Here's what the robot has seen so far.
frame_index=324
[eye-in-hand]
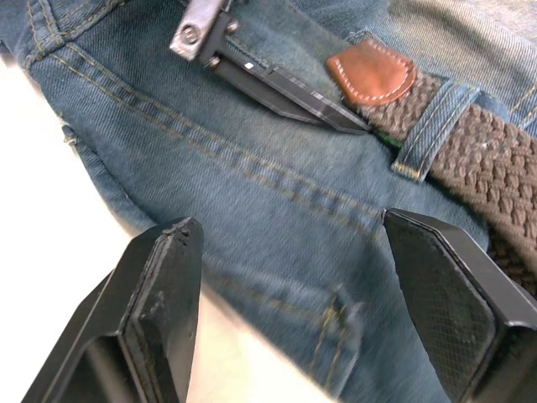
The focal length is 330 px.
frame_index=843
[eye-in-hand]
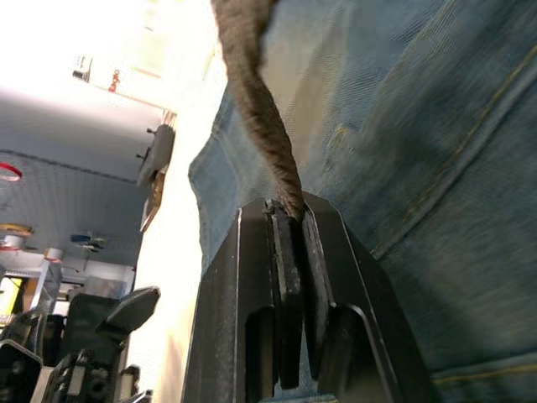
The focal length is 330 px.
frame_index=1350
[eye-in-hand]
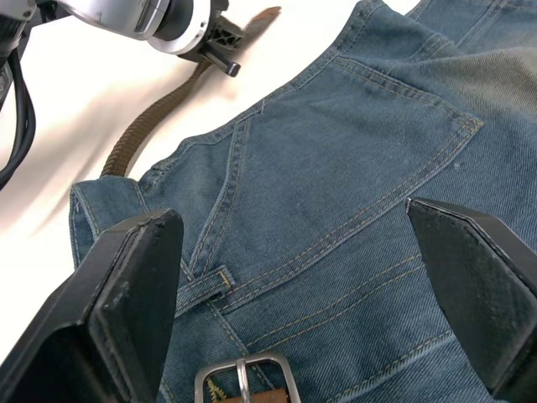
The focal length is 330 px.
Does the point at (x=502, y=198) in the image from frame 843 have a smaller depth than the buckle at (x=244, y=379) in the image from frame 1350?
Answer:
Yep
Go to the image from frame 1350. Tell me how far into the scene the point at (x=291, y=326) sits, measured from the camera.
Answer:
About 17.8 centimeters
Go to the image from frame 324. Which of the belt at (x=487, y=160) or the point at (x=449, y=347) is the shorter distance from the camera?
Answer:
The point at (x=449, y=347)
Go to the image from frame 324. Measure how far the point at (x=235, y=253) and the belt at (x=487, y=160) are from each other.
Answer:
About 9.3 centimeters
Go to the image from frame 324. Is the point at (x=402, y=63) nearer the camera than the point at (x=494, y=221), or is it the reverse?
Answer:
The point at (x=494, y=221)
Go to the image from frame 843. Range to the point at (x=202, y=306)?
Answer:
About 6.3 centimeters
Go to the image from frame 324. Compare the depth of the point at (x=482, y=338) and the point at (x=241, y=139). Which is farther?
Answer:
The point at (x=241, y=139)
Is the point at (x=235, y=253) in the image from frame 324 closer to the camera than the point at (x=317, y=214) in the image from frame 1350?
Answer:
Yep
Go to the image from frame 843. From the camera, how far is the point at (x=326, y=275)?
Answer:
About 6.1 centimeters
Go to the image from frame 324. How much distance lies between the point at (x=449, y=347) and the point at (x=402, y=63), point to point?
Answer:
About 10.6 centimeters
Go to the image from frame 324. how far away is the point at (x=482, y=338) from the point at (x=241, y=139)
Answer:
About 9.4 centimeters
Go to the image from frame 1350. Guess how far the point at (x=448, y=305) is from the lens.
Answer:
About 8.1 centimeters
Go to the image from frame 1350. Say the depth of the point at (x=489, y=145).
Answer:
About 22.7 centimeters
